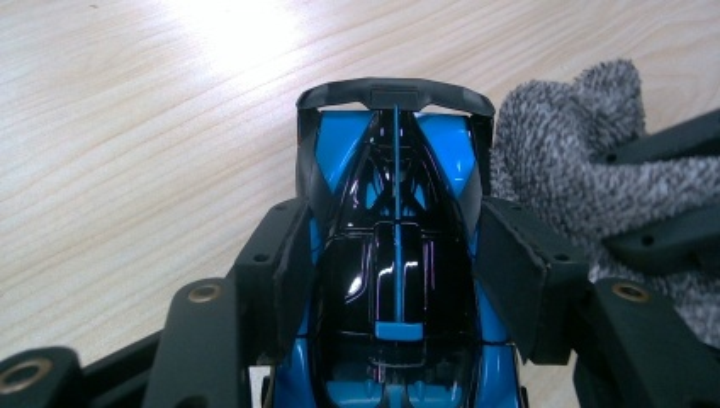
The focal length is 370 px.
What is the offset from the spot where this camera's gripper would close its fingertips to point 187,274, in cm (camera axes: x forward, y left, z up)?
(1.6, 7.1, -1.8)

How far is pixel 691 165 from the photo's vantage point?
0.096 meters

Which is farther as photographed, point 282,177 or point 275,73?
point 275,73

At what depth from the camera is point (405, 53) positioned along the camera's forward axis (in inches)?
7.45

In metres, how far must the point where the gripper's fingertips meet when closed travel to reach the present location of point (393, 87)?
0.043

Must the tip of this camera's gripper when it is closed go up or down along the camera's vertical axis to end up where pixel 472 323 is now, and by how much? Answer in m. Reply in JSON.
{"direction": "down", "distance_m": 0.021}

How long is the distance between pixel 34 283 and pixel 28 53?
12.8cm

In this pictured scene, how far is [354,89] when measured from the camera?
4.49 inches

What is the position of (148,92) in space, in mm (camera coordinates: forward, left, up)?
(171, 98, 52)

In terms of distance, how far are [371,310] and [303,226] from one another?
0.081 feet

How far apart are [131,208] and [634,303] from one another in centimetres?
15.7

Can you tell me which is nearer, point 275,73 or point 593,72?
point 593,72

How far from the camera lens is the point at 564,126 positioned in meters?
0.106

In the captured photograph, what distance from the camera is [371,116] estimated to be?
11.0 cm

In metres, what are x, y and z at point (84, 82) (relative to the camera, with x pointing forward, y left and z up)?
(0.174, 0.131, 0.058)

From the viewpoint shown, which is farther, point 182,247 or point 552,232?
point 182,247

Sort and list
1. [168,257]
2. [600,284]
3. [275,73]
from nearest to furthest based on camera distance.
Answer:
[600,284], [168,257], [275,73]

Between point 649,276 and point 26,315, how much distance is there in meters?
0.196

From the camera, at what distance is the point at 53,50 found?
18.4cm

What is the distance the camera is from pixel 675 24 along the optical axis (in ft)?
0.680

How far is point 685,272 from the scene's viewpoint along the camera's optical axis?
4.01 inches

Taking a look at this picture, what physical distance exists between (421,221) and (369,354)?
1.31 inches

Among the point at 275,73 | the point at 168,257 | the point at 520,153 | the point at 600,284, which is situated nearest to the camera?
the point at 600,284

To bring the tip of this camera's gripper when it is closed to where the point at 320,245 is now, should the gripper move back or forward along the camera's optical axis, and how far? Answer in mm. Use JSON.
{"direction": "back", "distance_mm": 21}

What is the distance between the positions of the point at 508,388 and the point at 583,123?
7.8cm

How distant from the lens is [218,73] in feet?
0.586

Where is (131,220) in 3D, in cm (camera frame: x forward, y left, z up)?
(13.9, 8.6, -0.6)
